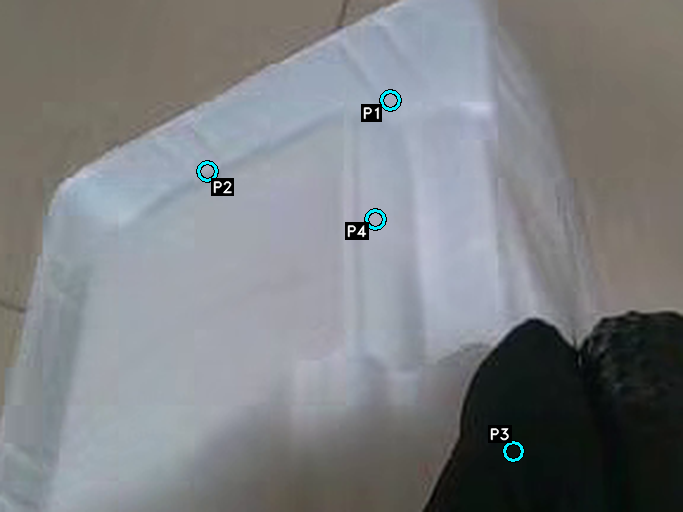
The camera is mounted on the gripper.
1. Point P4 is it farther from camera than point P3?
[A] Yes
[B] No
A
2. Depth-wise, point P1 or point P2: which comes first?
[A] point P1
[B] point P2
A
